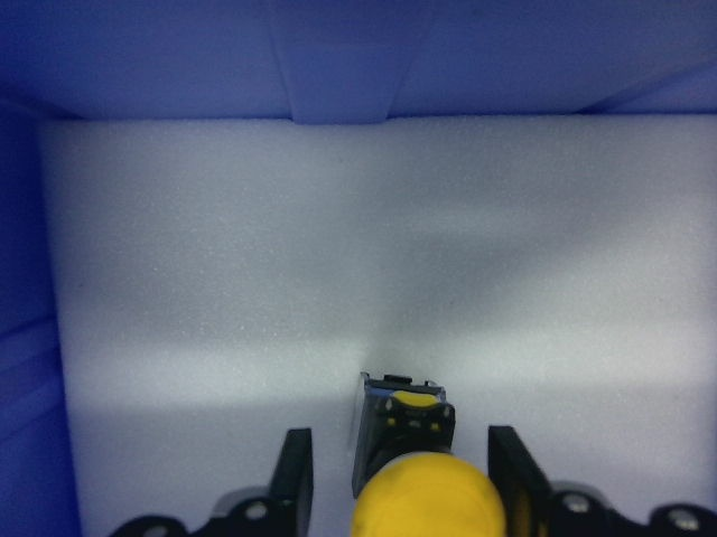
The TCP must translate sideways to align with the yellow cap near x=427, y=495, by 0.005 metres to the right.
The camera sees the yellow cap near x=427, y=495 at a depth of 0.128 metres.
